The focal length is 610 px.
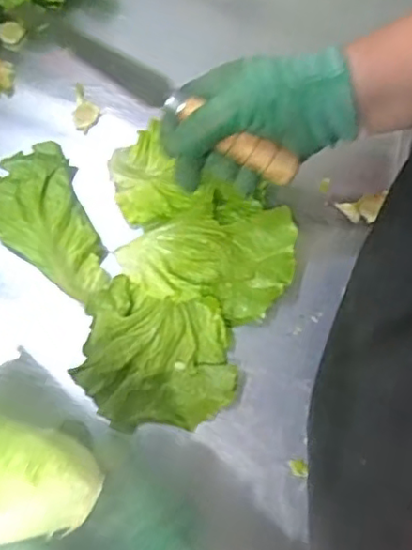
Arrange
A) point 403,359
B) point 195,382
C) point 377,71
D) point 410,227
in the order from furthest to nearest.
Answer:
point 195,382 > point 377,71 > point 410,227 > point 403,359

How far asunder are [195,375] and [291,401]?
0.238 feet

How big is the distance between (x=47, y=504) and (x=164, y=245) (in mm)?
198

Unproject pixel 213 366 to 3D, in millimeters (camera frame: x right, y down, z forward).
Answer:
(5, 63, 435)

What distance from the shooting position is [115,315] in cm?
43.4

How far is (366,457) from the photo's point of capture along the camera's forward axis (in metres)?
0.253

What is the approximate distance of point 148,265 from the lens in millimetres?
431

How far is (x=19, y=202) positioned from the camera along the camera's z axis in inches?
17.75

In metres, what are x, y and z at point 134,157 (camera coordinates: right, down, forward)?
(-0.057, -0.095, 0.479)

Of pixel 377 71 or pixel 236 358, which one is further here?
pixel 236 358

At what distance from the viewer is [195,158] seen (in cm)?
37.3

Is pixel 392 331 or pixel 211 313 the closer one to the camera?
pixel 392 331

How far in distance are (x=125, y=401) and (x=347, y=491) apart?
7.90 inches

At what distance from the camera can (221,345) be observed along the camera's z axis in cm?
44.1

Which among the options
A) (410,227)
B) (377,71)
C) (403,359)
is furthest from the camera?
(377,71)

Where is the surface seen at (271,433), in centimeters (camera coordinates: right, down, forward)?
(4.6, 11.1, 44.2)

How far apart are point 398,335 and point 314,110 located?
0.533 feet

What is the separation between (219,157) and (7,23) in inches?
9.86

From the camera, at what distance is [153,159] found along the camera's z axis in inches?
19.00

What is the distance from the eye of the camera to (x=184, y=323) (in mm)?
439

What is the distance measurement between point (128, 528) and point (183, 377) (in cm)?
12.1

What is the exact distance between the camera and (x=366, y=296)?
0.286m

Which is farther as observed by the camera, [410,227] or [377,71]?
[377,71]
